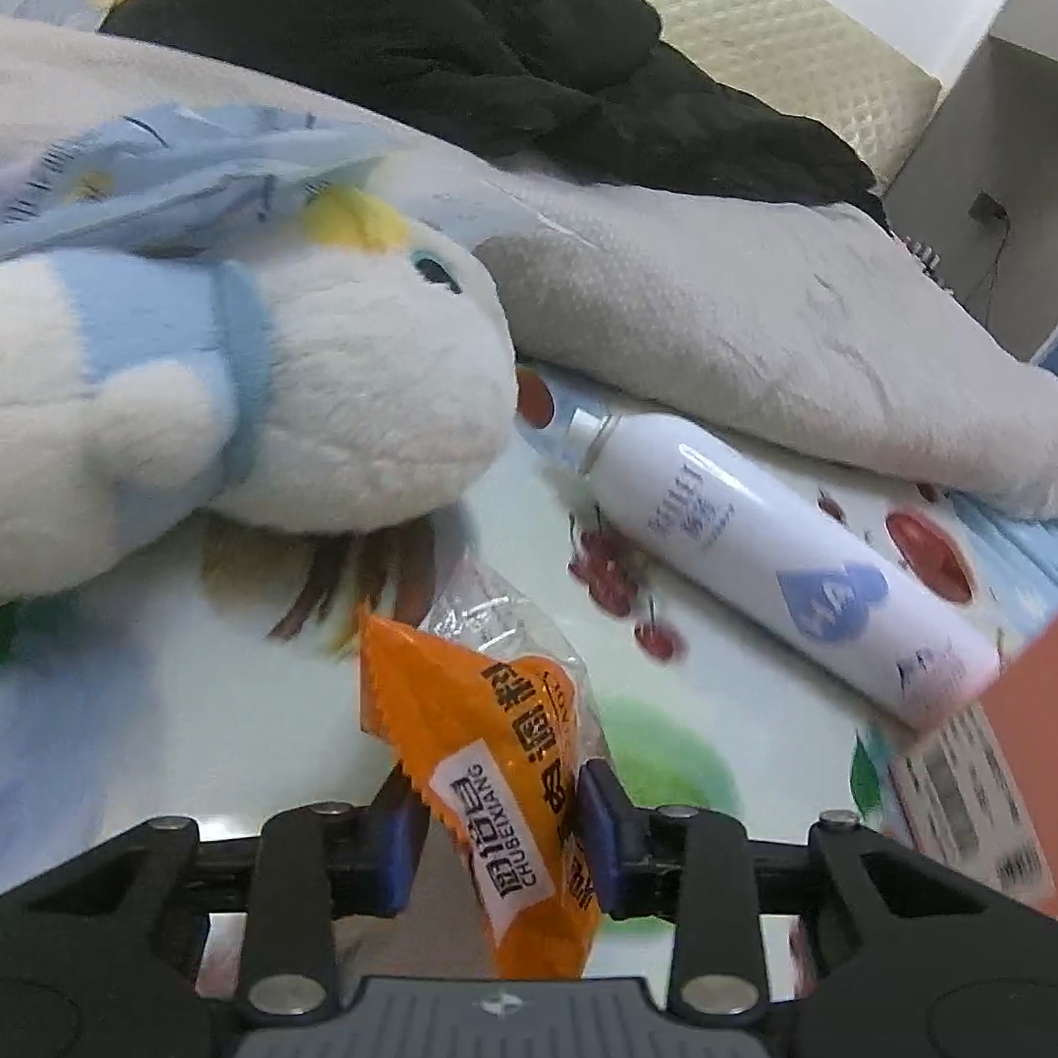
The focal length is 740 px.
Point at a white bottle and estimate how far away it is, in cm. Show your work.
Pixel: (661, 478)
Endpoints: (712, 592), (784, 485)
Size in pixels = √((784 - 712)² + (592 - 485)²) = 129 px
Real size ≈ 5.6 cm
Depth = focal length · real size / size in pixels = 740 · 5.6 / 129 = 32.1 cm
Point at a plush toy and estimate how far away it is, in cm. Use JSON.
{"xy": [18, 425], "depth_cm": 13.5}
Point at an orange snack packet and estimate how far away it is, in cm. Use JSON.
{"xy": [482, 735], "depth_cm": 12.7}
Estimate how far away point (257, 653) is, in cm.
21.7
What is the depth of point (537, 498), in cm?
31.9
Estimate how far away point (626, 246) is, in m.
0.37
